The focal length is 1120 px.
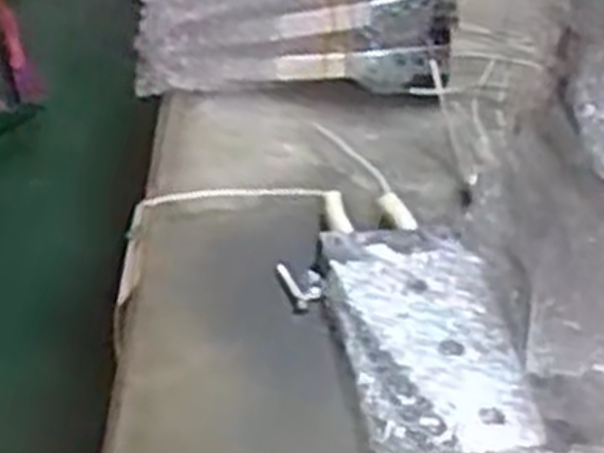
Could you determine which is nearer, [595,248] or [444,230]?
[595,248]

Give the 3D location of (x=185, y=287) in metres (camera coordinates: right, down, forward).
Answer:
(-0.044, 0.023, 0.430)

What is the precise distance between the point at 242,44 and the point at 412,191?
131 mm

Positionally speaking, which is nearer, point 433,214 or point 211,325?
point 211,325

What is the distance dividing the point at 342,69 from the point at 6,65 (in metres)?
1.64

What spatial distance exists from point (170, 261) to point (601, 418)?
173 mm

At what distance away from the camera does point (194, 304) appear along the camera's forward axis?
0.42m

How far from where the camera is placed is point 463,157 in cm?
54.0

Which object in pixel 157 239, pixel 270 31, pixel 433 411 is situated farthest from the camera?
pixel 270 31

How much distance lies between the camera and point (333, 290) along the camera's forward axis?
42.3 centimetres

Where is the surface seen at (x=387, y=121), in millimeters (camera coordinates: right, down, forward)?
(44, -55, 583)

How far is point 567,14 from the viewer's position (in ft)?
1.37

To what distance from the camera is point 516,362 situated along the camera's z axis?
0.39m

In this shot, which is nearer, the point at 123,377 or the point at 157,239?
the point at 123,377

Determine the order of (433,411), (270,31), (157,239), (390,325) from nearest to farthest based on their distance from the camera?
1. (433,411)
2. (390,325)
3. (157,239)
4. (270,31)

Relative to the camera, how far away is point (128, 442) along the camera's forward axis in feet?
1.19

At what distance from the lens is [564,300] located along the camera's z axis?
38.3 centimetres

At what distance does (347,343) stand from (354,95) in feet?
0.74

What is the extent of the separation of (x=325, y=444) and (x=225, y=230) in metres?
0.13

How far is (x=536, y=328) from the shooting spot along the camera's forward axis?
383mm

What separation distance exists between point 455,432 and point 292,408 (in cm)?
5.6

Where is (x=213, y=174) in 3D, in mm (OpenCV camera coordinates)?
(-40, -23, 502)

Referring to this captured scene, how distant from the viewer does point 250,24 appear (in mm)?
576
